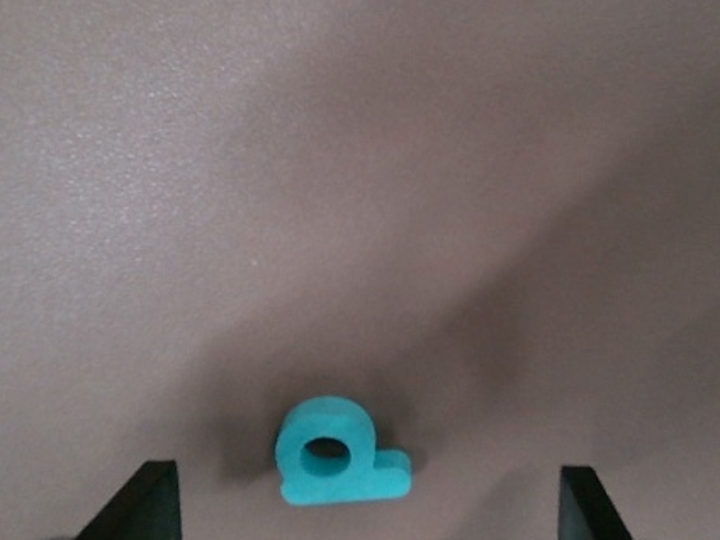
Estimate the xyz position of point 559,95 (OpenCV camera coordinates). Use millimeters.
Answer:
(45, -39, 143)

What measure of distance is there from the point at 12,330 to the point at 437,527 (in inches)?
4.59

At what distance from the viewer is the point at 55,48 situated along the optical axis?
14.7 centimetres

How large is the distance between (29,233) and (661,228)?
14.8 centimetres

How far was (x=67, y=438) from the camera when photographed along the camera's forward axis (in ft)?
0.565

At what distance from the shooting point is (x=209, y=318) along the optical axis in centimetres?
16.2

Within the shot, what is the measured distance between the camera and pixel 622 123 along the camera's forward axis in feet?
0.472

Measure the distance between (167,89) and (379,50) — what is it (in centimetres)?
4.8

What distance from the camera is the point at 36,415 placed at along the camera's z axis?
0.171m

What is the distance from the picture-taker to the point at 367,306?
6.25 inches

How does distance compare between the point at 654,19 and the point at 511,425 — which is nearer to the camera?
the point at 654,19

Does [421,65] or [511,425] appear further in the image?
[511,425]

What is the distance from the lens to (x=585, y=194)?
14.9 centimetres

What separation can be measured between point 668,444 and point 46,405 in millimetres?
157

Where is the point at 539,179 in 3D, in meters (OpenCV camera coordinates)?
(0.042, -0.021, 0.149)

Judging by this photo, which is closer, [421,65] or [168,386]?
[421,65]

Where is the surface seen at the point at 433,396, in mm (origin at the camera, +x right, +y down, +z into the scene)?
(19, 31, 164)

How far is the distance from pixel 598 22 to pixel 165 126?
0.099 metres

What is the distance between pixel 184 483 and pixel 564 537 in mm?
95

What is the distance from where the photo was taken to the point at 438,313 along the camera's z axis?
15.8 centimetres

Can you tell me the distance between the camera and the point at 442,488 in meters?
0.171
